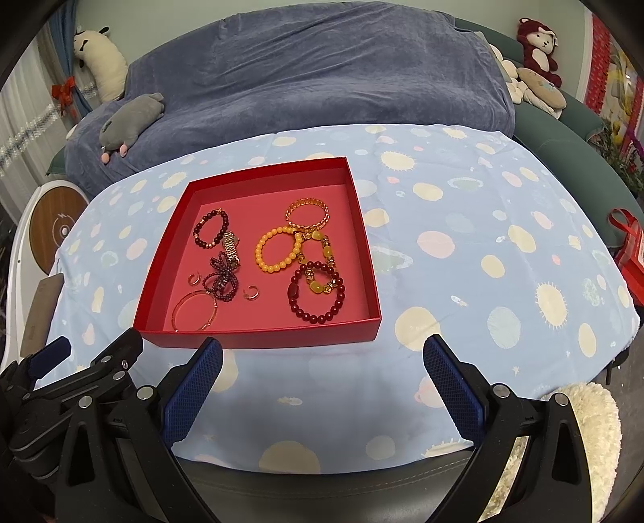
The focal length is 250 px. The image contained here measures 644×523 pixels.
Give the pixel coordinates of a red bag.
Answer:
(630, 245)

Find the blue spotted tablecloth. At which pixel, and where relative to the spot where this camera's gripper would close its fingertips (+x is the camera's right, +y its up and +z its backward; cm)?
[462,250], offset (16.9, 6.2, -14.2)

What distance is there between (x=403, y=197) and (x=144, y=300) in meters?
0.354

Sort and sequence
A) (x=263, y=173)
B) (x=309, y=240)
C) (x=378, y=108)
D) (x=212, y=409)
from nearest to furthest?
(x=212, y=409)
(x=309, y=240)
(x=263, y=173)
(x=378, y=108)

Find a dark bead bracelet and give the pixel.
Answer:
[210, 229]

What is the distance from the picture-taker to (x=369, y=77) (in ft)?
2.884

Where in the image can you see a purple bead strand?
(221, 281)

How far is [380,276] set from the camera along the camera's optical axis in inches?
10.24

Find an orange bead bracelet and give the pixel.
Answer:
(278, 250)

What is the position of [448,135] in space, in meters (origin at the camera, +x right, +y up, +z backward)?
(0.283, 0.305, -0.452)

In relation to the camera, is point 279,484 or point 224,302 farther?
point 224,302

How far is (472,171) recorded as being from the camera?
366mm

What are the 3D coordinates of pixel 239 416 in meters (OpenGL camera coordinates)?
(-0.075, -0.130, -0.188)

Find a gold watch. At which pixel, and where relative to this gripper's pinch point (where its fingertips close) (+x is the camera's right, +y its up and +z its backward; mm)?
[230,243], offset (-116, 70, -164)

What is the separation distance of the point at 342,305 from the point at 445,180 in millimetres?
276

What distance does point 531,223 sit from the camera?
288 millimetres

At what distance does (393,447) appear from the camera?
0.164 m

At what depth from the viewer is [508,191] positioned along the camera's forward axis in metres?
0.333

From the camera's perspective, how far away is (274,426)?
183 millimetres

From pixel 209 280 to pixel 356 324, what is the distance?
18.5 centimetres

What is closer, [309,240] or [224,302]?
[224,302]

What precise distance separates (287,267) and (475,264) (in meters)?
0.221

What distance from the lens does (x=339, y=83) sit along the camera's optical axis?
84.2 centimetres
